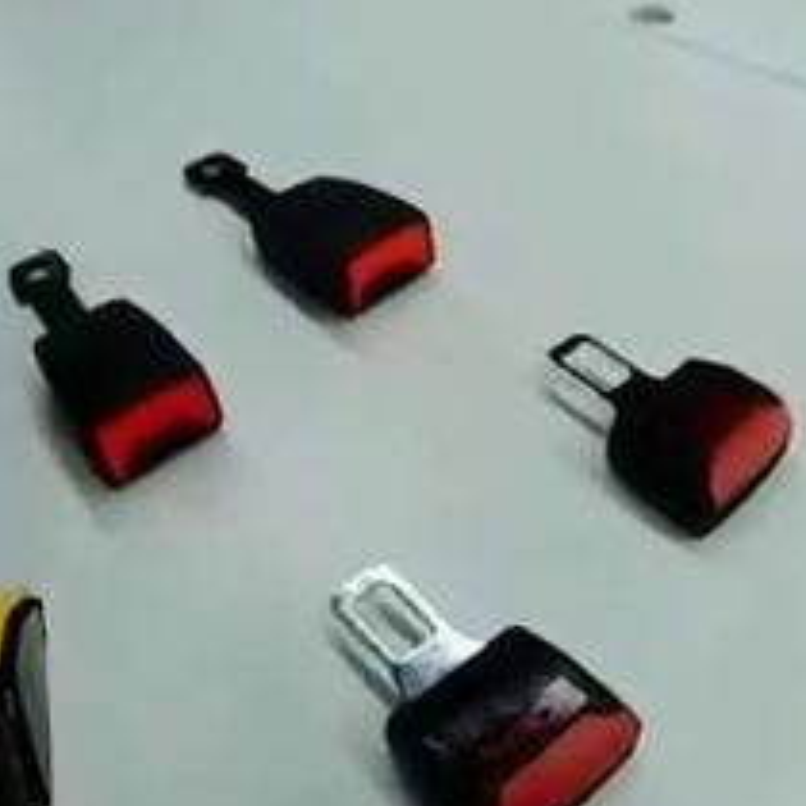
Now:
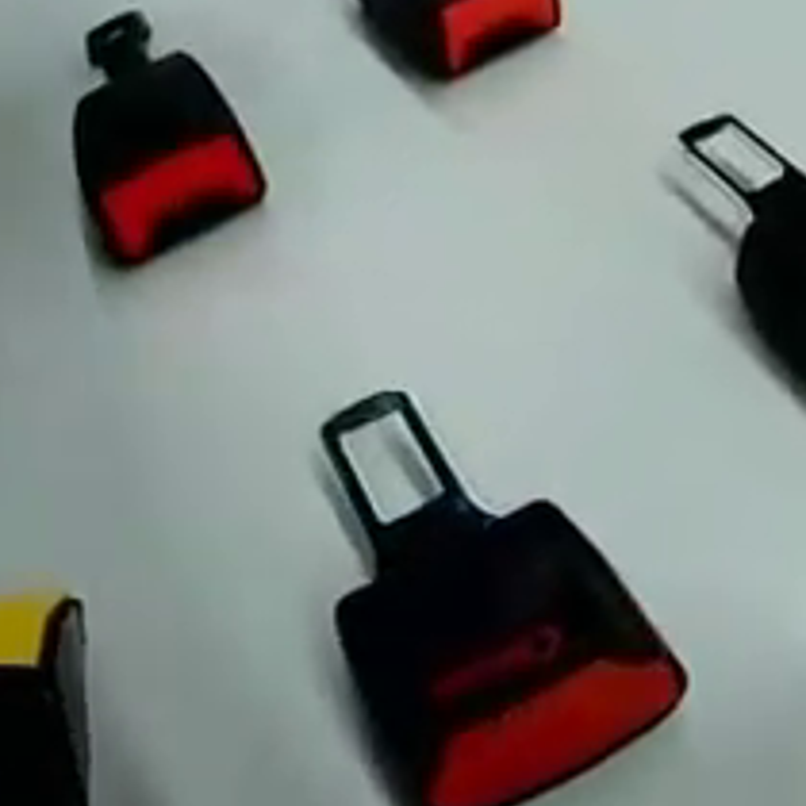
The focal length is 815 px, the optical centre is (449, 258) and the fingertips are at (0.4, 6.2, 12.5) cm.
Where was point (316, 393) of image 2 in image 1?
[308, 580]
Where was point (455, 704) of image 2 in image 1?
[494, 766]
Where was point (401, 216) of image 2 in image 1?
[336, 435]
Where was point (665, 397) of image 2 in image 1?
[570, 548]
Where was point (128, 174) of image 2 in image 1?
[108, 410]
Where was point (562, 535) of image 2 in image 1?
[536, 645]
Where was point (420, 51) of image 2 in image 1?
[324, 293]
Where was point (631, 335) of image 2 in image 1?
[535, 507]
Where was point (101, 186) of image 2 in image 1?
[89, 422]
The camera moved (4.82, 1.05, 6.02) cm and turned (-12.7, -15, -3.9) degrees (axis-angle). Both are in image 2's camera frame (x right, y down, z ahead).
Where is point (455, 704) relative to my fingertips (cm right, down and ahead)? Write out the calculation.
Match in image 1: (494, 766)
Lens distortion: large, but it has little effect on this depth
Without the rotation = (494, 766) rotated by (12.7, 15, 3.9) degrees = (673, 566)
Parallax in x = 673 - 455 = 218 px
Pixels from centre = 673 - 449 = 224 px
Depth = (focal length × move right - pixels from centre × move ahead) / parallax = (815 × 4.82 - 224 × 6.02) / 218 = (3928.3 - 1348.48) / 218 = 2579.82 / 218 = 11.8 cm
Right of the camera ≈ 0.1 cm
Down from the camera ≈ 7.2 cm
Offset = (right, down, depth) - fingertips = (0.1, 7.2, 11.8) - (0.4, 6.2, 12.5) = (-0.3, 1.0, -0.7) cm
Between the fingers? maybe
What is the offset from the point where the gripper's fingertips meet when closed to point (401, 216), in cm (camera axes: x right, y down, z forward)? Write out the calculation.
Match in image 1: (336, 435)
Lens distortion: small
Without the rotation = (336, 435) rotated by (12.7, 15, 3.9) degrees = (546, 250)
Parallax in x = 546 - 401 = 145 px
Pixels from centre = 546 - 449 = 97 px
Depth = (focal length × move right - pixels from centre × move ahead) / parallax = (815 × 4.82 - 97 × 6.02) / 145 = (3928.3 - 583.94) / 145 = 3344.36 / 145 = 23.1 cm
Right of the camera = (x - centre x) × depth / focal length = (401 - 449) × 23.1 / 815 = -1.4 cm
Down from the camera = (y - centre y) × depth / focal length = (216 - 258) × 23.1 / 815 = -1.2 cm
Offset = (right, down, depth) - fingertips = (-1.4, -1.2, 23.1) - (0.4, 6.2, 12.5) = (-1.8, -7.4, 10.6) cm
Between the fingers? no
